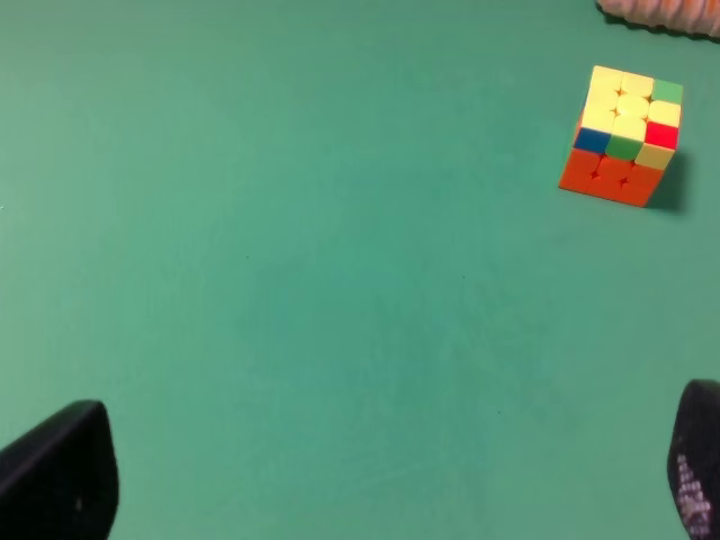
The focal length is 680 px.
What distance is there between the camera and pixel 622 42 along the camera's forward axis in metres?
0.509

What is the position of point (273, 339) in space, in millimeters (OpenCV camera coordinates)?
(-52, 37, 384)

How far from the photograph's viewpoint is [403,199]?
1.426 feet

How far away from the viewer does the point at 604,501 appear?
34.4 cm

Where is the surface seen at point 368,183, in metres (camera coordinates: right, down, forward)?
(0.001, -0.058, 0.440)

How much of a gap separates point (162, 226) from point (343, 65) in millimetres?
178

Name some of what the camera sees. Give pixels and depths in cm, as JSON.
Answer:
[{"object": "cube", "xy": [624, 135], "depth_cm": 39.3}]

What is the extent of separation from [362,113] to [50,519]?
1.342ft

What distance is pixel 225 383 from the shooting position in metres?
0.371

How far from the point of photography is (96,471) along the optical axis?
10.1 cm

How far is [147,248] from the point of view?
0.414m

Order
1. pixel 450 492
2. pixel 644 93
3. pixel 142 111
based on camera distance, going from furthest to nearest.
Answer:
pixel 142 111, pixel 644 93, pixel 450 492

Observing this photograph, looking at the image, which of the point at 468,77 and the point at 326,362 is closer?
the point at 326,362

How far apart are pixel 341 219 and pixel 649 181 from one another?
0.187 meters

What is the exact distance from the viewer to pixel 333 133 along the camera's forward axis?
461mm

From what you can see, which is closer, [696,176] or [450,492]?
[450,492]

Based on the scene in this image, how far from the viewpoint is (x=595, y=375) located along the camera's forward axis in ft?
1.237

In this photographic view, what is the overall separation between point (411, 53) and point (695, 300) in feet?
0.846
